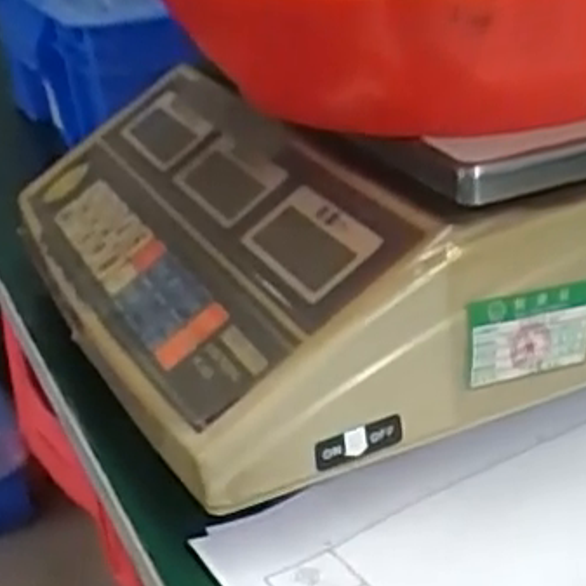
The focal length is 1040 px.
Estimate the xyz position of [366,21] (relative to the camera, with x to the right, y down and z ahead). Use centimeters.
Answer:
(2.0, -7.3, 28.7)

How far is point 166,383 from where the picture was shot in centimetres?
33.8

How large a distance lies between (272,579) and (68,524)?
1097 mm

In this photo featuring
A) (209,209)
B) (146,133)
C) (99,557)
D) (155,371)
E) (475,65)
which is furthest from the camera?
(99,557)

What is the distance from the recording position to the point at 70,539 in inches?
53.28

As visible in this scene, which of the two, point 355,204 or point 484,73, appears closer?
point 484,73

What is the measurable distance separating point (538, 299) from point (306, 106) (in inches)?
4.15

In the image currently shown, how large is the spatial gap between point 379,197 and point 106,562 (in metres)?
1.071

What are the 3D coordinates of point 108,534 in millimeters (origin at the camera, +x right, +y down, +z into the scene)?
(-232, 305, 1324)

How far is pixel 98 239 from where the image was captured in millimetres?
432

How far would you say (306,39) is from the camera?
0.317m

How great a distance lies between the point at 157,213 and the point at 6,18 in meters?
0.267

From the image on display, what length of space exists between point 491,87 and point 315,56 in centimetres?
5.5

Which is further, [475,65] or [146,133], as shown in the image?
[146,133]

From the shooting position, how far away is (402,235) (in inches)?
12.81

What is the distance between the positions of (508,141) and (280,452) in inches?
4.59

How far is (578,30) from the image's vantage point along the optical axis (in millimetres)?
302

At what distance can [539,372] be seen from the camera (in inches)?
13.39

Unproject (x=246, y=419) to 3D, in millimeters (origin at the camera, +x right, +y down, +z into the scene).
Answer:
(-14, 38, 314)

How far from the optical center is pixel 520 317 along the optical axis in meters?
0.330

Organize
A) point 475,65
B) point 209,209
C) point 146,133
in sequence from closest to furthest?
point 475,65 → point 209,209 → point 146,133

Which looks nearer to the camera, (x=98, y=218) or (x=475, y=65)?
(x=475, y=65)

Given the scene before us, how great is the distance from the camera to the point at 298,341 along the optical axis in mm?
320
